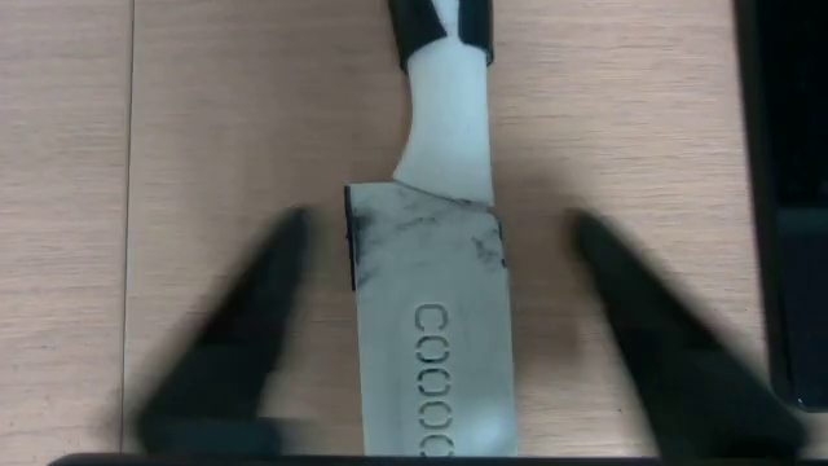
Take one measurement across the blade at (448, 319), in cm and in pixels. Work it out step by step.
Physical size ≈ 4.3 cm
Opposite edges: (359, 325), (508, 315)
Apparent size = sqrt((508 - 359)^2 + (325 - 315)^2) = 149 px
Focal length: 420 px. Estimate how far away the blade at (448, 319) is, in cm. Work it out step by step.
Depth = focal length * physical size / apparent size = 420 * 4.3 / 149 = 12.1 cm
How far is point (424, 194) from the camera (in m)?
0.127
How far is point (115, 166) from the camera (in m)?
0.147
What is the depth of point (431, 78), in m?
0.134
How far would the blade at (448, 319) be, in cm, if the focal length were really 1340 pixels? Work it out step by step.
Depth = focal length * physical size / apparent size = 1340 * 4.3 / 149 = 38.7 cm
